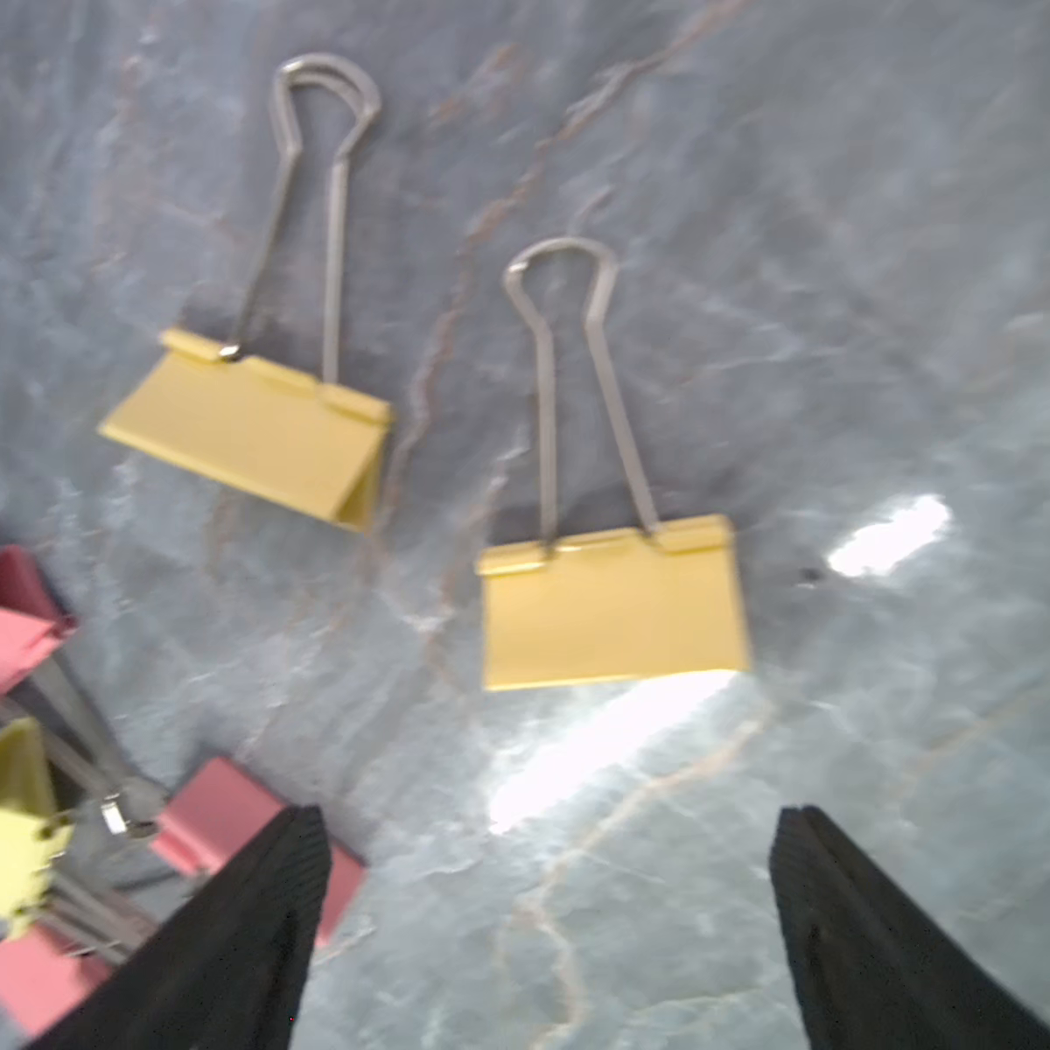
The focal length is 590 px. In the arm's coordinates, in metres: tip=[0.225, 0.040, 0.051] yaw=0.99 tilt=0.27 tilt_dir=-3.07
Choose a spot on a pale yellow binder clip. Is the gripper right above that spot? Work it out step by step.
Pale yellow binder clip: pixel (623, 603)
Going straight down, the gripper lands at: (577, 699)
Error right in the image: about 0.009 m
Error up in the image: about 0.028 m
Image right, in the arm's axes = (cos(yaw), sin(yaw)) = (cos(0.99), sin(0.99)) = (0.549, 0.836)
Image up, in the arm's axes = (-sin(yaw), cos(yaw)) = (-0.836, 0.549)
Move = error right * image right + error up * image up = 0.009 * (0.549, 0.836) + 0.028 * (-0.836, 0.549) = (-0.018, 0.023) m
New position = tip + move = (0.225, 0.040) + (-0.018, 0.023) = (0.207, 0.063) m
Length of the move = sqrt((-0.018)^2 + 0.023^2) = 0.029 m
Lined up (within 0.02 m)? 0.029 >= 0.02, so no
